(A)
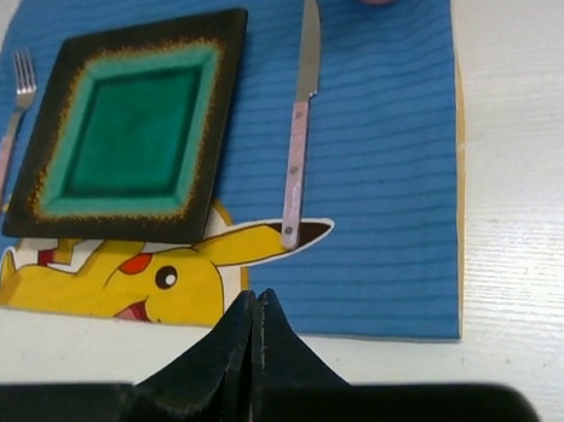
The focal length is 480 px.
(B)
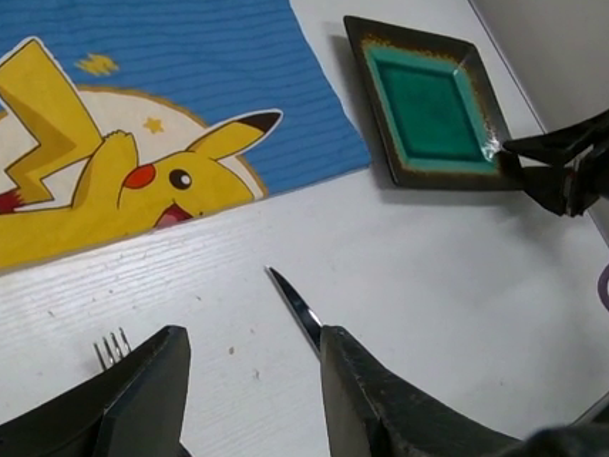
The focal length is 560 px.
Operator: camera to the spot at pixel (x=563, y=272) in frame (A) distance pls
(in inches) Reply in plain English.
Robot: 10 in, roughly.
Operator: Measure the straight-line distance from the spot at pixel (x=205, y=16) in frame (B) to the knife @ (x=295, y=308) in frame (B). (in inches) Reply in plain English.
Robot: Straight line: 11 in.
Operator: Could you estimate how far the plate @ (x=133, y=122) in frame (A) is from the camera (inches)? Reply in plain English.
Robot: Estimated at 17 in.
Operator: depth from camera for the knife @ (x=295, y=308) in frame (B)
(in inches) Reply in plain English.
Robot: 18 in, roughly.
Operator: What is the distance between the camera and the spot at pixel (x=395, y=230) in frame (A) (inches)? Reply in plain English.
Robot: The spot at pixel (x=395, y=230) in frame (A) sits about 12 in away.
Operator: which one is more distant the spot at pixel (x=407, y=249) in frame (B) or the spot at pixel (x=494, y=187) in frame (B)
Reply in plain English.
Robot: Farther: the spot at pixel (x=494, y=187) in frame (B)
